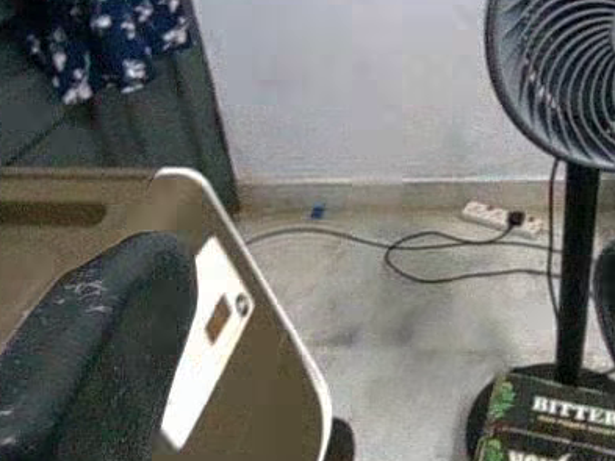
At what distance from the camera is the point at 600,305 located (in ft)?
0.330

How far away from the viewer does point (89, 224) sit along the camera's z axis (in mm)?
325

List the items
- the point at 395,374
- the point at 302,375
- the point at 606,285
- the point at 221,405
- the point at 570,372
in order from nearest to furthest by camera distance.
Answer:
the point at 606,285 → the point at 221,405 → the point at 302,375 → the point at 570,372 → the point at 395,374

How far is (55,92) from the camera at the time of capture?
0.947 meters

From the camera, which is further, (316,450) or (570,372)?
(570,372)

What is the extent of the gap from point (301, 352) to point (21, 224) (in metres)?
0.177

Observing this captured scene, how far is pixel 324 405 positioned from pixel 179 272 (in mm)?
345

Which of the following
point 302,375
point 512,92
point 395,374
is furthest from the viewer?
point 395,374

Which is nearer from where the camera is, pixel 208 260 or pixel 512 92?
pixel 208 260

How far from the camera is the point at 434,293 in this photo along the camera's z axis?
125.0cm

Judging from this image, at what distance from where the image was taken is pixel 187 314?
103 mm

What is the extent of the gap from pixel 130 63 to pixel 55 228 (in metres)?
0.640

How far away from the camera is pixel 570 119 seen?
56.2 centimetres

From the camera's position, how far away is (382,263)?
1.347 m

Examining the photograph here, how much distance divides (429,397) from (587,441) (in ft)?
1.017

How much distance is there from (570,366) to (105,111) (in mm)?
822

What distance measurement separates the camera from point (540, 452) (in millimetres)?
780

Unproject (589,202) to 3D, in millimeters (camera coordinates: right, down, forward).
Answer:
(332, -33, 727)

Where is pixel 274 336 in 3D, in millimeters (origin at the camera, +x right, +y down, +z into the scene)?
(-19, 62, 374)

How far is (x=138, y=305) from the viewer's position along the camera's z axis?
0.080m

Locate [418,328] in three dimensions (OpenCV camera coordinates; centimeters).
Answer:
(20.7, 18.5, 117.8)

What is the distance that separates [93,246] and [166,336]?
0.228m

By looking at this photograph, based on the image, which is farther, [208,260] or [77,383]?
[208,260]
